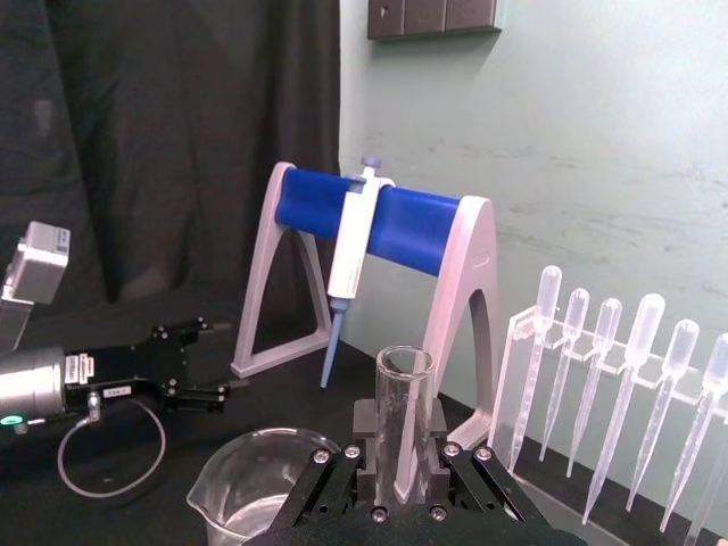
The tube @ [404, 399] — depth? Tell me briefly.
I'd say 14 cm.
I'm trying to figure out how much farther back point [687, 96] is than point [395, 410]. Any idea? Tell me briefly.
Looks like 43 cm.
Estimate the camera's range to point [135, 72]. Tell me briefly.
Its depth is about 72 cm.
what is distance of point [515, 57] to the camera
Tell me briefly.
It's roughly 71 cm from the lens.
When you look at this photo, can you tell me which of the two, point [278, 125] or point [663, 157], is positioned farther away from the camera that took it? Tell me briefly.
Point [278, 125], by depth.
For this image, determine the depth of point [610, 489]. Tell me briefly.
About 43 cm from the camera.
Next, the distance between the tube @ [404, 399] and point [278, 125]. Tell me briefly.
About 84 cm.
